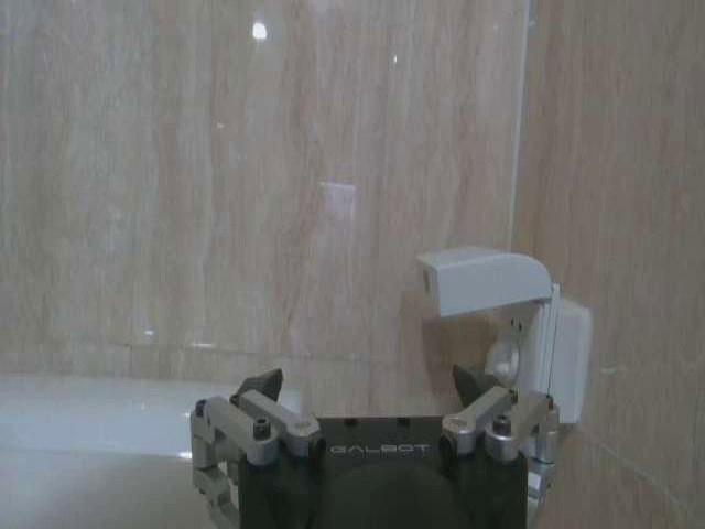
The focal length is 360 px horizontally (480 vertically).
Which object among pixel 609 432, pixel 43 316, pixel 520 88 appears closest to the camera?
pixel 609 432

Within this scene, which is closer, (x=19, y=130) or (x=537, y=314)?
(x=537, y=314)

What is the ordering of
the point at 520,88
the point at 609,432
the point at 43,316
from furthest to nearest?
the point at 520,88 > the point at 43,316 > the point at 609,432

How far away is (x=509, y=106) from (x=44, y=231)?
60.9 centimetres

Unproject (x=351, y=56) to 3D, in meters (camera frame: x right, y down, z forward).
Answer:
(-0.004, -0.212, 0.470)

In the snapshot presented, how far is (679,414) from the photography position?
0.890ft

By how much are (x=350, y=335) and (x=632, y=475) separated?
0.991ft

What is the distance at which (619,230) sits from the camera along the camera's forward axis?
0.330 meters

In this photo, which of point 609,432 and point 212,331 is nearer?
point 609,432

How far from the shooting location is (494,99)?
0.493 m

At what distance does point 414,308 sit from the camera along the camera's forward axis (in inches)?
18.69

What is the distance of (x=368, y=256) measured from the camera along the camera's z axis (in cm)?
46.8

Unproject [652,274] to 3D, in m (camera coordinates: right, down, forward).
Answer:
(0.251, 0.003, 0.296)

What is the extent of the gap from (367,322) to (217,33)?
0.337m

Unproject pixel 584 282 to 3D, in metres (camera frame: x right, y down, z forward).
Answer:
(0.242, 0.010, 0.372)

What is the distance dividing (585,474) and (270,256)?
39.3 centimetres

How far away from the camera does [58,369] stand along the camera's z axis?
16.69 inches

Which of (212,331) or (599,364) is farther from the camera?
(212,331)

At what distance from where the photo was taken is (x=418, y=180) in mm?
478

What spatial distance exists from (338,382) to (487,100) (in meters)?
0.353

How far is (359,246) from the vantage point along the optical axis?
1.530 feet

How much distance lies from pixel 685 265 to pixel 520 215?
0.223 m

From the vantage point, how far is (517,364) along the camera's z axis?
35.4 centimetres
